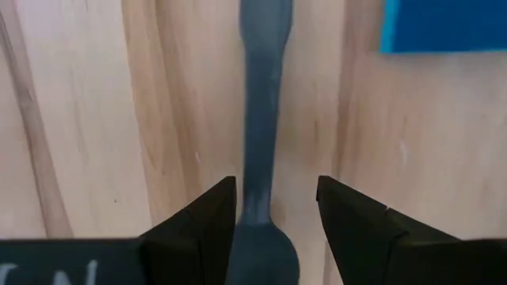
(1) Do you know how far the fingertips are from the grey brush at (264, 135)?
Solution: About 1.0 in.
